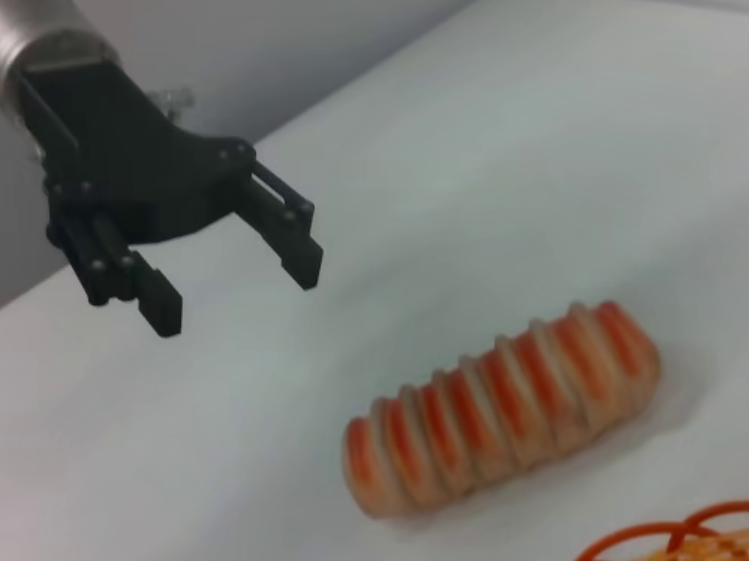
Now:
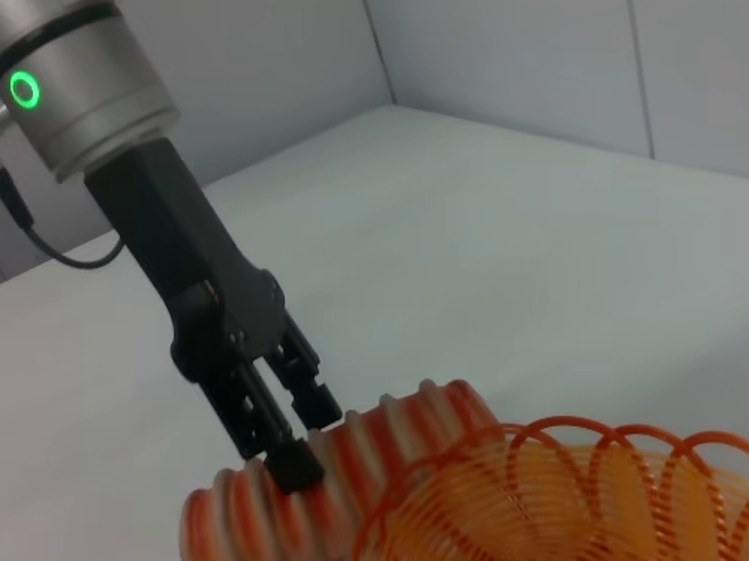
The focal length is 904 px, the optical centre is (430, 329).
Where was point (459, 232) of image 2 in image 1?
[596, 124]
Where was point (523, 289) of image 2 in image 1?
[670, 184]
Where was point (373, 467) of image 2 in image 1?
[524, 389]
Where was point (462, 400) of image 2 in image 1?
[614, 322]
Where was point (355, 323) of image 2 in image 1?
[494, 231]
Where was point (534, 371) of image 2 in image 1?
[685, 276]
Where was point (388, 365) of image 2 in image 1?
[530, 275]
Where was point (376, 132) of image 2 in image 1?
[502, 15]
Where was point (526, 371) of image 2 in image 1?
[677, 276]
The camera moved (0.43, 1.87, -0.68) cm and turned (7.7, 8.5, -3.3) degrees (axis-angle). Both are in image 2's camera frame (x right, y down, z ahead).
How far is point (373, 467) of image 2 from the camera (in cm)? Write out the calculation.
Same point in image 1: (524, 389)
Lens distortion: small
With the camera's turn undone = (524, 389) rotated by (-7.7, -8.5, 3.3) degrees = (383, 514)
Shift in y = 514 - 467 = 47 px
Pixels from centre = 514 - 329 = 185 px
Depth = (focal length * move down - pixels from centre * move ahead) / shift = (904 * 1.87 - 185 * (-0.68)) / 47 = (1690.48 - (-125.8)) / 47 = 1816.28 / 47 = 38.6 cm
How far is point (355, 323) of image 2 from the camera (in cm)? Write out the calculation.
Same point in image 1: (494, 231)
Lens distortion: small
With the camera's turn undone = (494, 231) rotated by (-7.7, -8.5, 3.3) degrees = (362, 353)
Shift in y = 353 - 323 = 30 px
Pixels from centre = 353 - 329 = 24 px
Depth = (focal length * move down - pixels from centre * move ahead) / shift = (904 * 1.87 - 24 * (-0.68)) / 30 = (1690.48 - (-16.32)) / 30 = 1706.8 / 30 = 56.9 cm
